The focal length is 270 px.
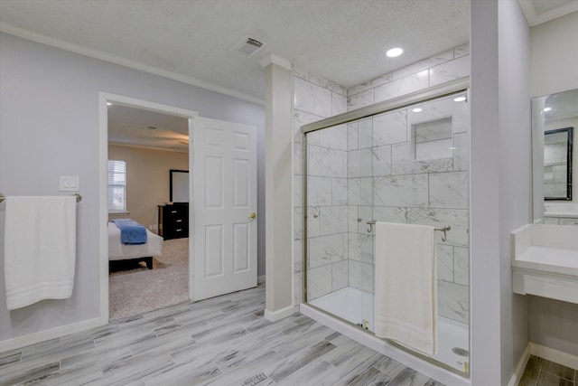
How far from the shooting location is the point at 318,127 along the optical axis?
2.64 metres

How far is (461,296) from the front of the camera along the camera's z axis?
220 centimetres

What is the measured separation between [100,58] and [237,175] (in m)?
1.77

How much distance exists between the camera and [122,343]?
2193 millimetres

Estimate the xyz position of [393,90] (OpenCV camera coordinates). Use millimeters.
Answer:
(1128, -1104, 2871)

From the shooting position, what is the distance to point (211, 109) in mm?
3248

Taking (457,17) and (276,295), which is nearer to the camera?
(457,17)

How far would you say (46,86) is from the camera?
2244 mm

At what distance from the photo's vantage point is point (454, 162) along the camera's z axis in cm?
219

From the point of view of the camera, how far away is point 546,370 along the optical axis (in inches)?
70.3

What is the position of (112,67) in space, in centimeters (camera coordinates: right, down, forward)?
(-170, -121, 256)

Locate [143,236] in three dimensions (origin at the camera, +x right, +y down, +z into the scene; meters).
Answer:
(-2.33, 0.69, 4.25)

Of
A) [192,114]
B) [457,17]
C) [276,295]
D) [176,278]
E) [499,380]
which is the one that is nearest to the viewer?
[499,380]

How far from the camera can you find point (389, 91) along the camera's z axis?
9.54 ft

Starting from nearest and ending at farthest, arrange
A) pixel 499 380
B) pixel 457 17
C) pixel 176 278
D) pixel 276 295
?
pixel 499 380 → pixel 457 17 → pixel 276 295 → pixel 176 278

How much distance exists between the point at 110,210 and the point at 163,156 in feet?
6.36

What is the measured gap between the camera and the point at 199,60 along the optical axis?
2.65 meters

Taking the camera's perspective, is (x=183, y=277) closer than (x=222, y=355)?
No

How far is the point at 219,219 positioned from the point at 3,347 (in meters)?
1.99

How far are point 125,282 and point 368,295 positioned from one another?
3.30m

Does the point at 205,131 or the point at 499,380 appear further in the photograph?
the point at 205,131

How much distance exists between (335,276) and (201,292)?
1.54m

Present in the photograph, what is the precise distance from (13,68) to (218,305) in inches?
109
